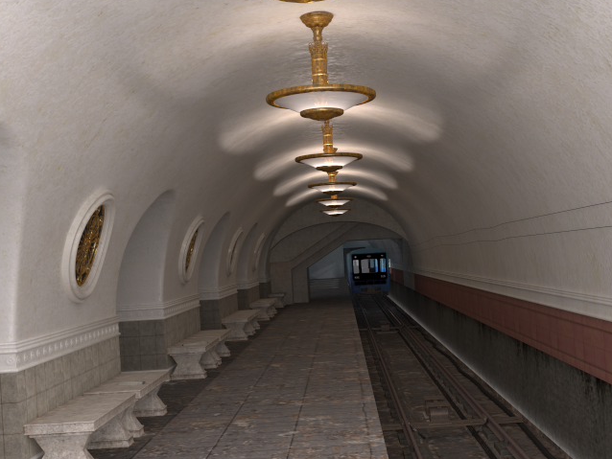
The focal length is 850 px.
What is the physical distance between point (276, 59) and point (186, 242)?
230 inches

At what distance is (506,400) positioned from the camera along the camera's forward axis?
1520 cm

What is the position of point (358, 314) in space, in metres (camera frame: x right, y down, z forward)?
(2.46, 4.01, 39.75)

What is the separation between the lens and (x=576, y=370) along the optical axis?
34.3 feet

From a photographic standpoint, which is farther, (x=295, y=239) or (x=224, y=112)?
(x=295, y=239)

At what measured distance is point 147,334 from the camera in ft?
43.9

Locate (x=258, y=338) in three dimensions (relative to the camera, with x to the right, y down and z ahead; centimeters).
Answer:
(-109, 252, 1961)

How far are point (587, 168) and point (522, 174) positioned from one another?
248 centimetres

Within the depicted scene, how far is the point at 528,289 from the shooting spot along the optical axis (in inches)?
488

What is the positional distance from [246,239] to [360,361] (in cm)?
1127

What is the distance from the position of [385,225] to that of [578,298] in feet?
72.5

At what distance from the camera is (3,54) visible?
17.9ft

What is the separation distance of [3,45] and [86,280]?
4.28 m

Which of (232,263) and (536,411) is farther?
(232,263)

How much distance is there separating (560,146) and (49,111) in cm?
487

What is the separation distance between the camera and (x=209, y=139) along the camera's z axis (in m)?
11.6

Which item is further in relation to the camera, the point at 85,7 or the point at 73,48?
the point at 73,48

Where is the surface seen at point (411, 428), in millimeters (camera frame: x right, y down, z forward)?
(1617, 3073, 12925)

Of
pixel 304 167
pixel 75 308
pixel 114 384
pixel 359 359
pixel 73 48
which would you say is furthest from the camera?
pixel 304 167

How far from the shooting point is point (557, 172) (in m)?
9.10

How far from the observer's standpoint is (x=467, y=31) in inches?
294

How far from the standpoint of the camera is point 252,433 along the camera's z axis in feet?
29.1

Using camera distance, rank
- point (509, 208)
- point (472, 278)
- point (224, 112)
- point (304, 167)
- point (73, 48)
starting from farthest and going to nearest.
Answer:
point (304, 167) → point (472, 278) → point (509, 208) → point (224, 112) → point (73, 48)
